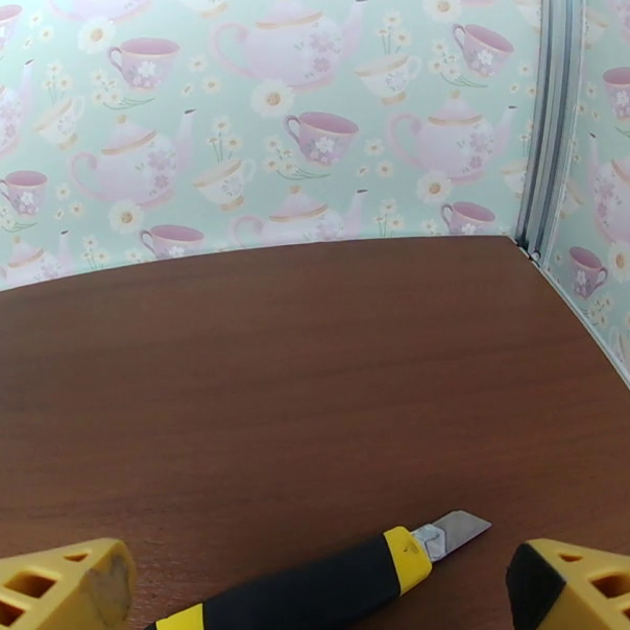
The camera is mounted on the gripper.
How far is it from the fingertips to the black-and-yellow utility knife @ (x=326, y=594)? Tell me briefly. -> Around 89 millimeters to the black-and-yellow utility knife @ (x=326, y=594).
